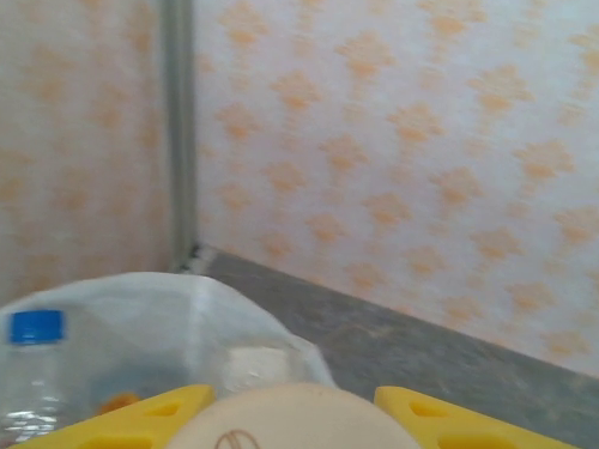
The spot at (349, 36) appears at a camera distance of 19.8 inches.
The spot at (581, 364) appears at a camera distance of 25.8 inches.
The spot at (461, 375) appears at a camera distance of 24.8 inches.
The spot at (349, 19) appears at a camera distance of 19.4 inches.
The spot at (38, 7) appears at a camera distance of 14.7 inches.
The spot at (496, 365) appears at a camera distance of 25.5 inches.
